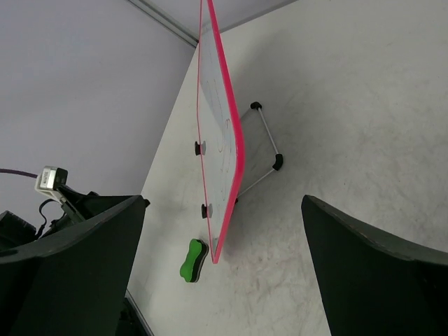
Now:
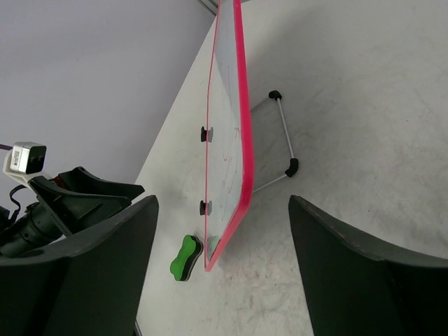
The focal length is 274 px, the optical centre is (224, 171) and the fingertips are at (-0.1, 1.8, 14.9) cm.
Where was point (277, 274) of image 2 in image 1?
[277, 254]
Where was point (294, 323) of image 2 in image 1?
[297, 291]
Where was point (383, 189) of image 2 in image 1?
[353, 164]
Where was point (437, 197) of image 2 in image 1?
[393, 162]
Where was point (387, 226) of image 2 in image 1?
[360, 193]
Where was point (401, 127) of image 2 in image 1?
[359, 113]
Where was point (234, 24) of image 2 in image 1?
[215, 45]
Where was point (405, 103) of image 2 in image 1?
[359, 95]
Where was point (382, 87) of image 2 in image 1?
[340, 86]
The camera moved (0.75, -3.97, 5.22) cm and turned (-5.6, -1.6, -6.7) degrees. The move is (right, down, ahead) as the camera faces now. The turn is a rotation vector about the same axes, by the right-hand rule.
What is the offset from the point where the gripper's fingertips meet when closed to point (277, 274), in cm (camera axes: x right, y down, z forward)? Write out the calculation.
Same point in image 1: (277, 254)
Lens distortion: small
Without the rotation = (277, 254) rotated by (5.6, 1.6, 6.7) degrees = (275, 232)
Parallax in y = 232 - 274 = -42 px
Pixels from centre = 232 - 171 = 61 px
Depth = (focal length * move down - pixels from centre * move ahead) / parallax = (274 * (-3.97) - 61 * 5.22) / (-42) = (-1087.78 - 318.42) / (-42) = -1406.2 / (-42) = 33.5 cm
Right of the camera = (x - centre x) * depth / focal length = (277 - 224) * 33.5 / 274 = 6.5 cm
Down from the camera = (y - centre y) * depth / focal length = (274 - 171) * 33.5 / 274 = 12.6 cm
From the fingertips = (right, down, depth) - fingertips = (6.5, 12.6, 33.5) - (-0.1, 1.8, 14.9) = (6.6, 10.8, 18.6) cm
Is that point where the fingertips would close? no
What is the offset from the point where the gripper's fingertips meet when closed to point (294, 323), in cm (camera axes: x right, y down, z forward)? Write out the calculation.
Same point in image 1: (297, 291)
Lens distortion: small
Without the rotation = (297, 291) rotated by (5.6, 1.6, 6.7) degrees = (290, 269)
Parallax in y = 269 - 323 = -54 px
Pixels from centre = 269 - 171 = 98 px
Depth = (focal length * move down - pixels from centre * move ahead) / parallax = (274 * (-3.97) - 98 * 5.22) / (-54) = (-1087.78 - 511.56) / (-54) = -1599.34 / (-54) = 29.6 cm
Right of the camera = (x - centre x) * depth / focal length = (294 - 224) * 29.6 / 274 = 7.6 cm
Down from the camera = (y - centre y) * depth / focal length = (323 - 171) * 29.6 / 274 = 16.4 cm
From the fingertips = (right, down, depth) - fingertips = (7.6, 16.4, 29.6) - (-0.1, 1.8, 14.9) = (7.7, 14.6, 14.7) cm
Is that point where the fingertips would close? no
